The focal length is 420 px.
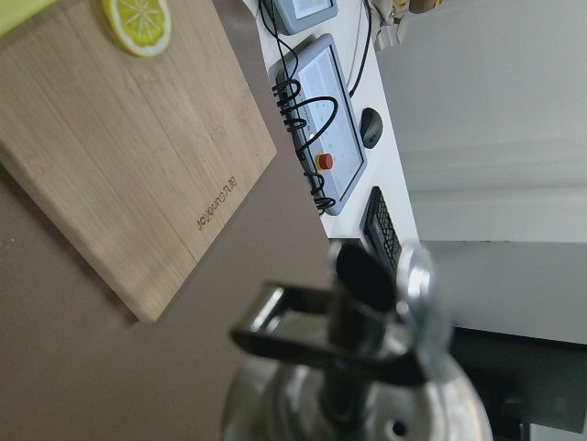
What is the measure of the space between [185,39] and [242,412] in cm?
29.6

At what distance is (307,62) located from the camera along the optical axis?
0.737 metres

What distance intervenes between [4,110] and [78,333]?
0.151m

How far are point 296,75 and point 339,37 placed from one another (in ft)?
0.936

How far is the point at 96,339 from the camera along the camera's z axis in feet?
0.999

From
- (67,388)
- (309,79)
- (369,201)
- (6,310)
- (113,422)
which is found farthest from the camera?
(369,201)

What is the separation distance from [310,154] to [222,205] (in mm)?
322

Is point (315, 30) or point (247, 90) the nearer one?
point (247, 90)

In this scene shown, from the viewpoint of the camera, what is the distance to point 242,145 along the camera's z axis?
0.427 meters

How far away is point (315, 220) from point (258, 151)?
0.578 feet

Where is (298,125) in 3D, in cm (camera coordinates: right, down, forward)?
(0.6, -13.1, 59.4)

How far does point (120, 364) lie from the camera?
0.321m

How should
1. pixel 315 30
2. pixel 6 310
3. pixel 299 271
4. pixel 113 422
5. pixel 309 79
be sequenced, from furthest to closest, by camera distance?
pixel 315 30
pixel 309 79
pixel 299 271
pixel 113 422
pixel 6 310

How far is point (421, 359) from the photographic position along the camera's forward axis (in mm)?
208

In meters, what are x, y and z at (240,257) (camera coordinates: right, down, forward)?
(-0.057, 0.041, 0.449)

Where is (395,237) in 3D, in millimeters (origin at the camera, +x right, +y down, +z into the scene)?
(281, 51, 1177)

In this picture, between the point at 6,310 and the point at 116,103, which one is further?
the point at 116,103

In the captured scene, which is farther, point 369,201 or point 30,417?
point 369,201

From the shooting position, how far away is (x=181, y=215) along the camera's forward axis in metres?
0.355

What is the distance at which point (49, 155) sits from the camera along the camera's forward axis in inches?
10.26

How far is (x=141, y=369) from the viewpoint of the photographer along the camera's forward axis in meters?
0.338

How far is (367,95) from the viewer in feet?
3.480

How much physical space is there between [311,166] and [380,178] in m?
0.452
